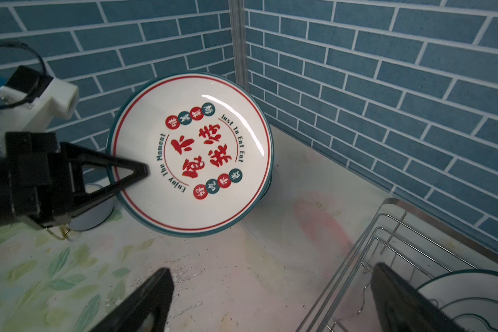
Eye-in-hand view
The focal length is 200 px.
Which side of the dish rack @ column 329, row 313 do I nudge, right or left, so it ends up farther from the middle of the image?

left

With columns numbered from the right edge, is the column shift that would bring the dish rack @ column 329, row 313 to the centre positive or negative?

positive

